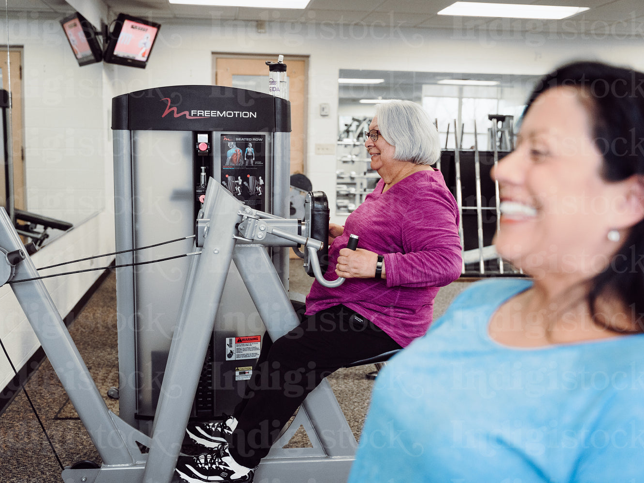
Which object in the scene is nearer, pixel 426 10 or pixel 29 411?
pixel 29 411

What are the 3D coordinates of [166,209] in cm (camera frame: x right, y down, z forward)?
(-64, -13, 233)

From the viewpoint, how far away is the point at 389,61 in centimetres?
631

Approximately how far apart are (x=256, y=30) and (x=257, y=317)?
4479mm

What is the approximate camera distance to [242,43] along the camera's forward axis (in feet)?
20.0

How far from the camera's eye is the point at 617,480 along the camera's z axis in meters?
0.48

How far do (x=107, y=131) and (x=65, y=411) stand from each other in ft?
12.6

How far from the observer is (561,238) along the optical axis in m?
0.52

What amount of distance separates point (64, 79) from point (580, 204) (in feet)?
15.3

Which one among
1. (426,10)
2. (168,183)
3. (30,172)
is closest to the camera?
(168,183)

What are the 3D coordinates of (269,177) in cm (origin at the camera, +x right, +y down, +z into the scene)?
(-23, -28, 241)

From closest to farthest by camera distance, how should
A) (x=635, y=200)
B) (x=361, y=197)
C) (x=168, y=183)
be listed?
(x=635, y=200) → (x=168, y=183) → (x=361, y=197)

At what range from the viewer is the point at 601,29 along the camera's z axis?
249 inches

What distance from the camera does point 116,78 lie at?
239 inches

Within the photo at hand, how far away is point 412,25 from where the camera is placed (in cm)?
615

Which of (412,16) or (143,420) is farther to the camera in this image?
(412,16)

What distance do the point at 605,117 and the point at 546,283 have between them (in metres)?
0.18

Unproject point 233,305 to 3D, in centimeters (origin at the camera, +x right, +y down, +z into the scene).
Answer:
(-38, 28, 244)

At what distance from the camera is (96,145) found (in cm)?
527

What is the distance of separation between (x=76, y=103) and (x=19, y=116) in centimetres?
123

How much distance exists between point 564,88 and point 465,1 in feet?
16.8

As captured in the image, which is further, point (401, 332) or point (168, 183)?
point (168, 183)

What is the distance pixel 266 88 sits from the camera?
6.15 m
